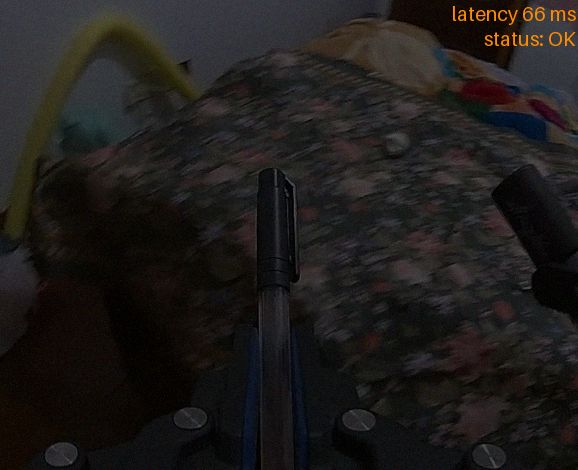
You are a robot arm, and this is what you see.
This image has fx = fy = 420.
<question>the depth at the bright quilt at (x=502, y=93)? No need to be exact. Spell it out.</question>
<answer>Eighty-three centimetres</answer>
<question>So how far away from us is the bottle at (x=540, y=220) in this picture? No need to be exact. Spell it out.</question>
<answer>Sixteen centimetres</answer>
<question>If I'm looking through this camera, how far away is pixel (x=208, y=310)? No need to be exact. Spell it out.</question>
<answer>Forty-five centimetres</answer>
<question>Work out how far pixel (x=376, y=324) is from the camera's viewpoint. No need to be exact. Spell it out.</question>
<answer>Forty-three centimetres</answer>
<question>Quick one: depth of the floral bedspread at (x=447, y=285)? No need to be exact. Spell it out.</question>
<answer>Forty-five centimetres</answer>
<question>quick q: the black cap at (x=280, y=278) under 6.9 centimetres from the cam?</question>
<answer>No</answer>
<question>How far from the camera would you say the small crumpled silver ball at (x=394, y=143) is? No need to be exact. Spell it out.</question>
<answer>Sixty-seven centimetres</answer>
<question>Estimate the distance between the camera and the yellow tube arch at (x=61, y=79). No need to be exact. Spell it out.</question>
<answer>Ninety-three centimetres</answer>
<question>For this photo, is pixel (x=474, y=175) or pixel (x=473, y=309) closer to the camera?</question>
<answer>Pixel (x=473, y=309)</answer>
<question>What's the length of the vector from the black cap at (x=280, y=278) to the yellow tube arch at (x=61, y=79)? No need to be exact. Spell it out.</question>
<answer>One hundred eight centimetres</answer>
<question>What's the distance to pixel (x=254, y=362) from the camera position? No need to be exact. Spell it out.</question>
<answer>Eleven centimetres</answer>
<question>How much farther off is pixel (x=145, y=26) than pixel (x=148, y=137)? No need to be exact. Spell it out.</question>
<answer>Fifty-five centimetres</answer>
